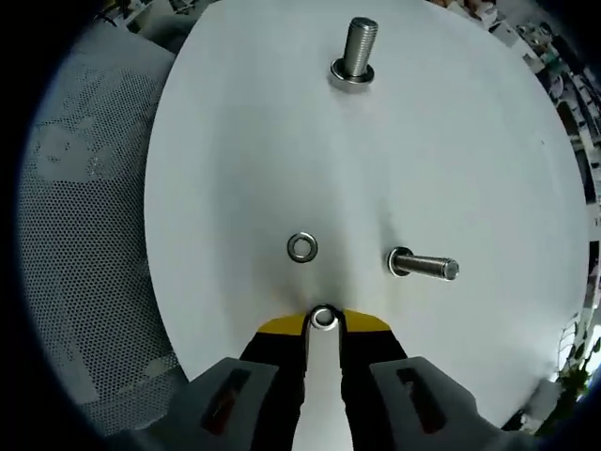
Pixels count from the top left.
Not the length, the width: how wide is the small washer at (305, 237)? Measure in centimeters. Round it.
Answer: 2
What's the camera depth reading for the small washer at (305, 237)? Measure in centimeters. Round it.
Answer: 13
